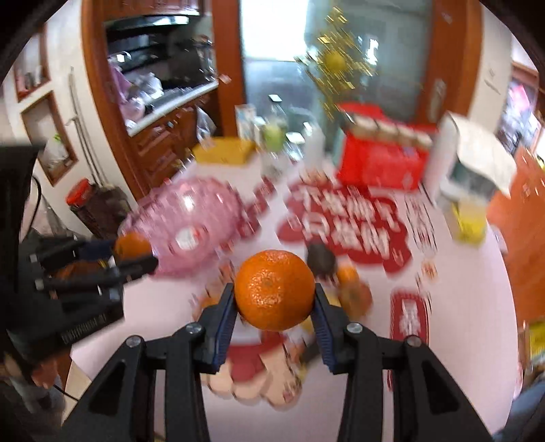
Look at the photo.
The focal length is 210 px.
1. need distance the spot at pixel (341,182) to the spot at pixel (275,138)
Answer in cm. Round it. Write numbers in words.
twenty-four centimetres
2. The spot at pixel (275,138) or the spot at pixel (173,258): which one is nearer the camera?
the spot at pixel (173,258)
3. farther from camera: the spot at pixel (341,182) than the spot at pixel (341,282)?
yes
